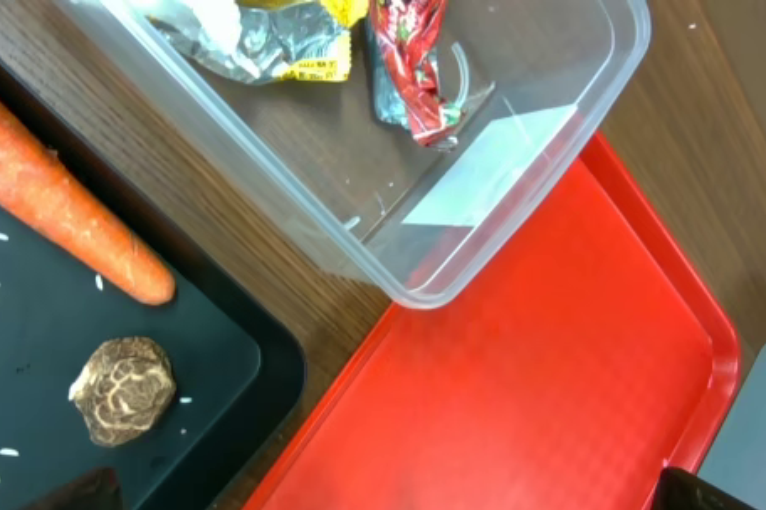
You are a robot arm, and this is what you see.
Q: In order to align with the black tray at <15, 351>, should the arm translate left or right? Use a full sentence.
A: To reach the black tray at <15, 351>, the hand has to go left.
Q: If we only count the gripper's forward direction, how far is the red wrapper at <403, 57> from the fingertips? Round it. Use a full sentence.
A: The forward distance from the fingertips along the gripper's axis to the red wrapper at <403, 57> is 24 cm.
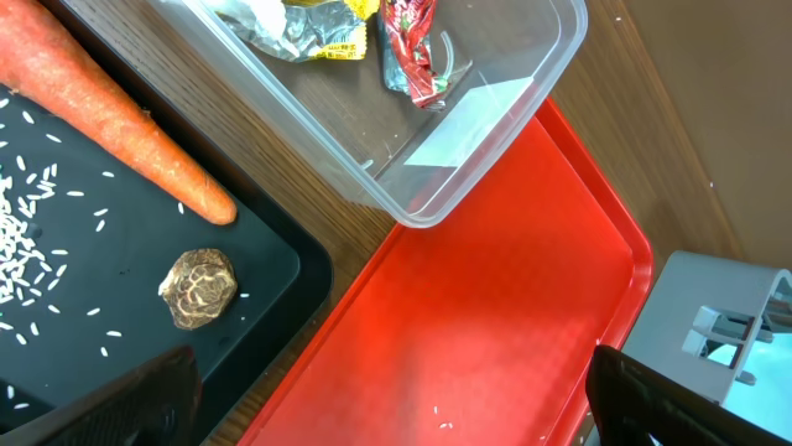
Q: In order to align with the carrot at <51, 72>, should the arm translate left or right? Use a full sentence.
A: To reach the carrot at <51, 72>, the hand has to go left.
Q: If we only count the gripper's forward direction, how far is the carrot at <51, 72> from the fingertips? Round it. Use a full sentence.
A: The forward distance from the fingertips along the gripper's axis to the carrot at <51, 72> is 12 cm.
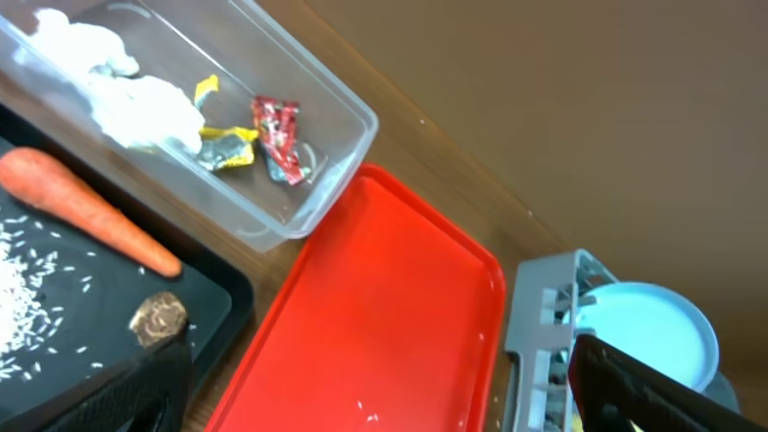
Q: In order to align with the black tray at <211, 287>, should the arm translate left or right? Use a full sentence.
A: To reach the black tray at <211, 287>, the hand has to go left.
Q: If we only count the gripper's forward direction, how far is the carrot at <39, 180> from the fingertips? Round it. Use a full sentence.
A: The forward distance from the fingertips along the gripper's axis to the carrot at <39, 180> is 20 cm.
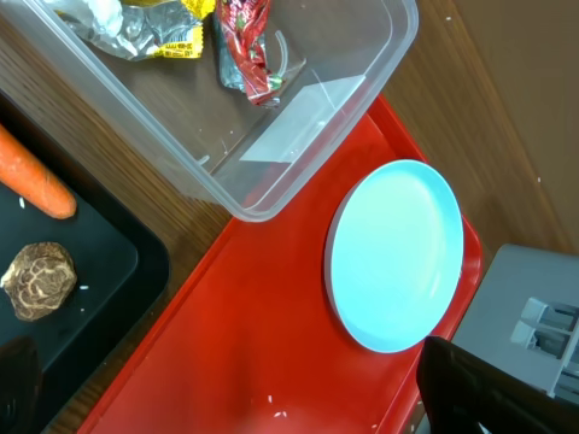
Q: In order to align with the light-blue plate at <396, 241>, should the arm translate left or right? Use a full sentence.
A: To reach the light-blue plate at <396, 241>, the hand has to go right.
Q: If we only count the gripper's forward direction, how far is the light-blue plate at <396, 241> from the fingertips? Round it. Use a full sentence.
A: The forward distance from the fingertips along the gripper's axis to the light-blue plate at <396, 241> is 27 cm.
